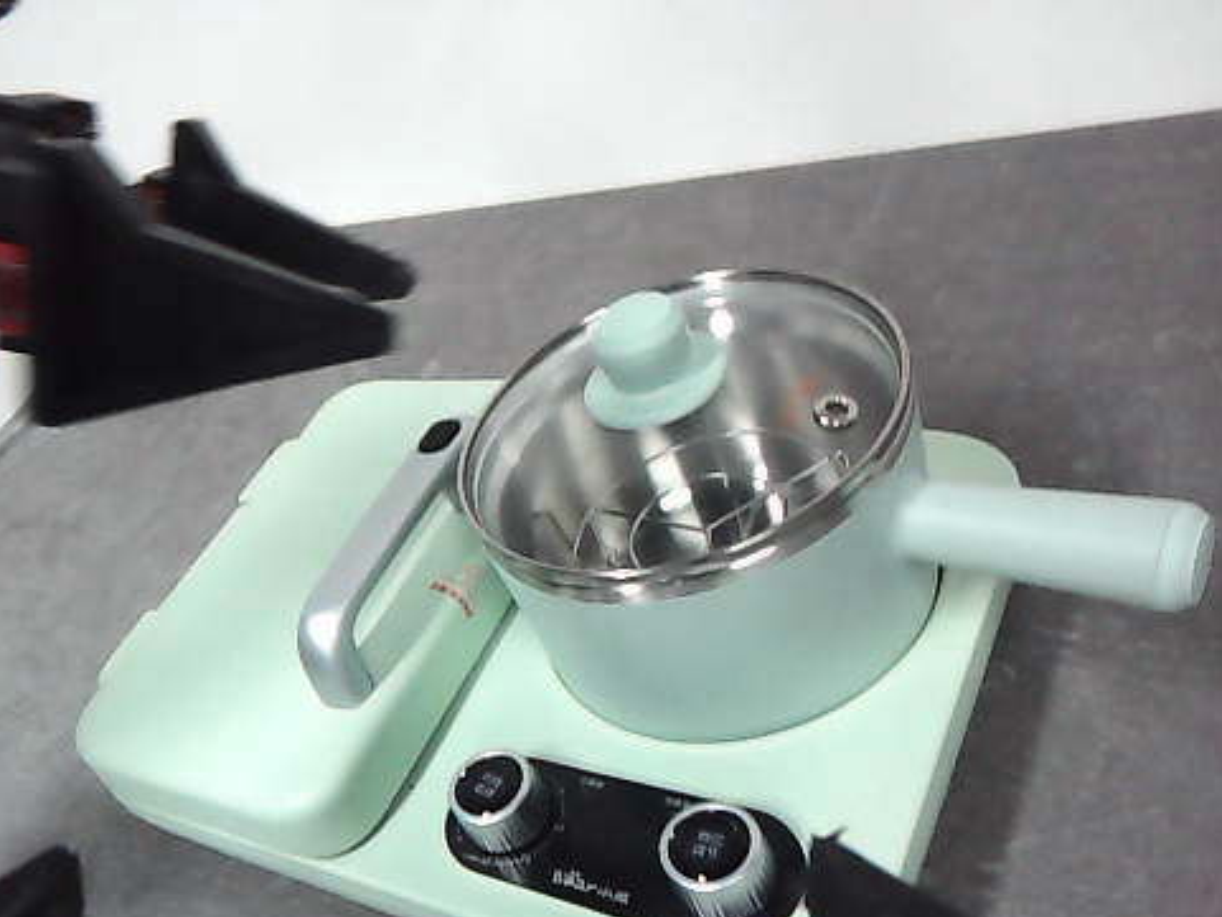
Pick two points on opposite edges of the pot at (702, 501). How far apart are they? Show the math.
Physical size ≈ 15.2 cm
Edges: (764, 273), (883, 673)
Size in pixels = sqrt((883 - 764)^2 + (673 - 273)^2) = 417 px
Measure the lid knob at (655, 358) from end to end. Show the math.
Physical size ≈ 4.2 cm
Edges: (655, 293), (655, 425)
Size in pixels = 425 - 293 = 132 px
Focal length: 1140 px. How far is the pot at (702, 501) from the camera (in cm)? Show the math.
Distance = focal length * physical size / size in pixels = 1140 * 15.2 / 417 = 41.6 cm
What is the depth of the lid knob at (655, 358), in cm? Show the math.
Distance = focal length * physical size / size in pixels = 1140 * 4.2 / 132 = 36.3 cm
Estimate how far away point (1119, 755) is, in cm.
40.6
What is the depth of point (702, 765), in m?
0.407
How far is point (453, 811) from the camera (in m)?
0.430
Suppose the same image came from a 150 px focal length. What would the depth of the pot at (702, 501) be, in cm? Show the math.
Distance = focal length * physical size / size in pixels = 150 * 15.2 / 417 = 5.5 cm
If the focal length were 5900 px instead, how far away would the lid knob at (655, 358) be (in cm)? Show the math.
Distance = focal length * physical size / size in pixels = 5900 * 4.2 / 132 = 187.7 cm
